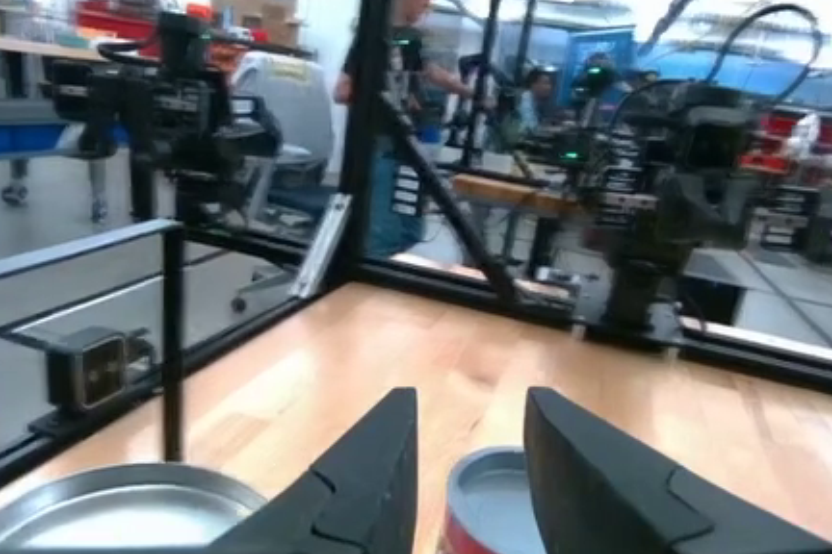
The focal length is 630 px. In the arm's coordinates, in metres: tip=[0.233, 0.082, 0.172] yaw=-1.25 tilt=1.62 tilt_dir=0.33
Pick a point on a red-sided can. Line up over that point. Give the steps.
Red-sided can: at (492, 529)
Going straight down, the gripper lands: below the picture
Error right in the picture ≈ 0.019 m
Error up in the picture ≈ 0.056 m
Picture right, in the arm's axes = (cos(yaw), sin(yaw)) = (cos(-1.25), sin(-1.25)) = (0.315, -0.949)
Picture up, in the arm's axes = (-sin(yaw), cos(yaw)) = (0.949, 0.315)
Move = error right * picture right + error up * picture up = 0.019 * (0.315, -0.949) + 0.056 * (0.949, 0.315) = (0.059, 0.000) m
New position = tip + move = (0.233, 0.082) + (0.059, 0.000) = (0.292, 0.082) m
Length of the move = sqrt(0.059^2 + 0.000^2) = 0.059 m
Lined up already (within 0.02 m)? 0.059 >= 0.02, so no
